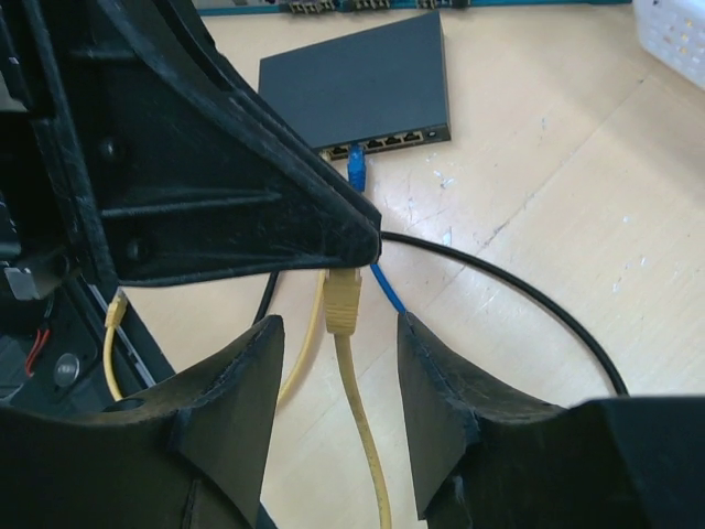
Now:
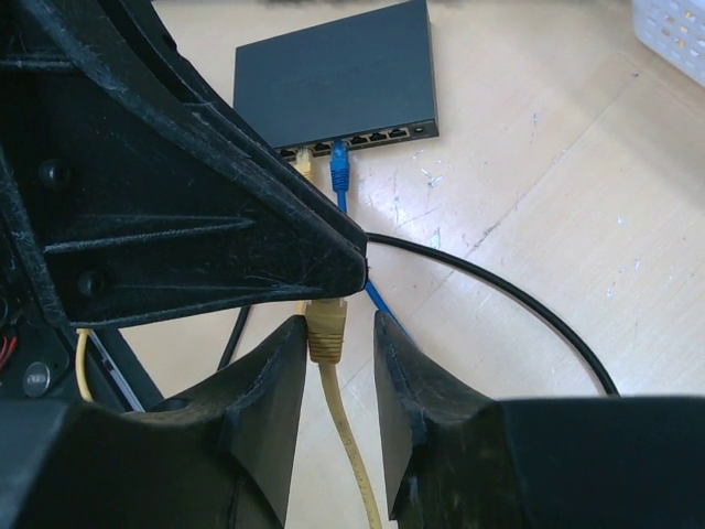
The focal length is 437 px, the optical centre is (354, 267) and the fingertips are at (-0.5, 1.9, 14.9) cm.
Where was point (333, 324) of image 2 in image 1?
[348, 295]
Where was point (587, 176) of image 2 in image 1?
[594, 177]
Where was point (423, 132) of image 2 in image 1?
[436, 137]
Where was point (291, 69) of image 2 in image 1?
[311, 79]
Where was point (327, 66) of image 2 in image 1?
[345, 75]
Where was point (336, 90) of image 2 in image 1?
[354, 98]
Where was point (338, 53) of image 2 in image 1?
[356, 63]
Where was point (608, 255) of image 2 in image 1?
[614, 251]
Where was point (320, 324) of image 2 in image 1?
[336, 295]
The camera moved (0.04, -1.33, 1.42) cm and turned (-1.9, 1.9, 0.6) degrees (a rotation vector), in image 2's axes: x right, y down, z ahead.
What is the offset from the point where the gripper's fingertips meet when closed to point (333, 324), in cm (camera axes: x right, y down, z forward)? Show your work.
Same point in image 1: (348, 295)
Lens distortion: small
Without the rotation = (348, 295) rotated by (1.9, -1.9, -0.6) degrees = (334, 281)
Disparity in y = 281 - 324 = -43 px
Pixels from centre = 281 - 267 = 14 px
Depth = (focal length · move down - pixels from centre · move ahead) / disparity = (437 · (-1.33) - 14 · 1.42) / (-43) = (-581.21 - 19.88) / (-43) = -601.09 / (-43) = 14.0 cm
Right of the camera = (x - centre x) · depth / focal length = (333 - 354) · 14.0 / 437 = -0.7 cm
Down from the camera = (y - centre y) · depth / focal length = (324 - 267) · 14.0 / 437 = 1.8 cm
Offset = (right, down, depth) - fingertips = (-0.7, 1.8, 14.0) - (-0.5, 1.9, 14.9) = (-0.2, -0.1, -0.9) cm
Would the fingertips close on that exact spot? yes
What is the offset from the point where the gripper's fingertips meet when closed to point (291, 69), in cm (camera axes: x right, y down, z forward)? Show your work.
Same point in image 1: (311, 79)
Lens distortion: small
Without the rotation = (311, 79) rotated by (1.9, -1.9, -0.6) degrees = (293, 61)
Disparity in y = 61 - 69 = -8 px, too small to triangulate
Depth by eye ≈ 33.3 cm
Right of the camera = (x - centre x) · depth / focal length = (291 - 354) · 33.3 / 437 = -4.8 cm
Down from the camera = (y - centre y) · depth / focal length = (69 - 267) · 33.3 / 437 = -15.1 cm
Offset = (right, down, depth) - fingertips = (-4.8, -15.1, 33.3) - (-0.5, 1.9, 14.9) = (-4.3, -17.0, 18.4) cm
Would the fingertips close on that exact spot? no
